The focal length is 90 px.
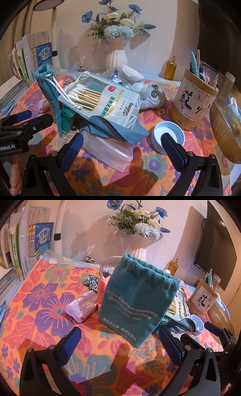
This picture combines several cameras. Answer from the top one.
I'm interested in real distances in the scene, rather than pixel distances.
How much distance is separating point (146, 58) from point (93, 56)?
0.269m

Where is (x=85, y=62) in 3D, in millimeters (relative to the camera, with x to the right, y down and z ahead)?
(-200, -244, 444)

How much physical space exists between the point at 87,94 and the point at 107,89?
0.122ft

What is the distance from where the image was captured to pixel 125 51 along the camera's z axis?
15.61 inches

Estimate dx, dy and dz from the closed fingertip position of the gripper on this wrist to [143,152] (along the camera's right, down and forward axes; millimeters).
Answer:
(36, 42, 15)

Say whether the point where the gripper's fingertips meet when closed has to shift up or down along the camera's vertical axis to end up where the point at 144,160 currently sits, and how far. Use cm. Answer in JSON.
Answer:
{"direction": "down", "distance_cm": 5.2}

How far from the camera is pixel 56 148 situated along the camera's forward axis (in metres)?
0.130

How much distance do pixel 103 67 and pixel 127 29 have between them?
25.3cm

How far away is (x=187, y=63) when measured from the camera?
1.242ft

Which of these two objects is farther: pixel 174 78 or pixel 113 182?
pixel 174 78

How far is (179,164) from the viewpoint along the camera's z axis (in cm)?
5.9

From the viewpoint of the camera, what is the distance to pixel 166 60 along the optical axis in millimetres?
400

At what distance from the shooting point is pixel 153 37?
1.097 feet

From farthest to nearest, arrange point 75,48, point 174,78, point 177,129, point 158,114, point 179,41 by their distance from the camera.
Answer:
point 174,78 > point 75,48 > point 179,41 > point 158,114 > point 177,129

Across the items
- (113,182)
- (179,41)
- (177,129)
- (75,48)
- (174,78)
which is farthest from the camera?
(174,78)

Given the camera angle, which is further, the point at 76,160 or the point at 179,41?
the point at 179,41

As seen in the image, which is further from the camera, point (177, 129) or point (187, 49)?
point (187, 49)

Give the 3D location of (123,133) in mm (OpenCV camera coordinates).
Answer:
(3, 34, 112)

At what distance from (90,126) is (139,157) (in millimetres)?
93

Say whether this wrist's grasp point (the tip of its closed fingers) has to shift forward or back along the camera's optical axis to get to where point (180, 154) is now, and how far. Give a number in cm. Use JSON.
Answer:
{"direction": "back", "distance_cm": 6.8}

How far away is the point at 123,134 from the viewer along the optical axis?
0.366ft

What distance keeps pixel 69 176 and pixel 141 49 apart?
51.3cm

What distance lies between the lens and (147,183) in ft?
0.332

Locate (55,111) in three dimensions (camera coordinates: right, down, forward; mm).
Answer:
(-109, 8, 125)

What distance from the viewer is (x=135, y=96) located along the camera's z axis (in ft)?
0.567

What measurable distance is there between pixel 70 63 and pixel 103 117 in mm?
497

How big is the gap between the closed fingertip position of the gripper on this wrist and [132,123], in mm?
20
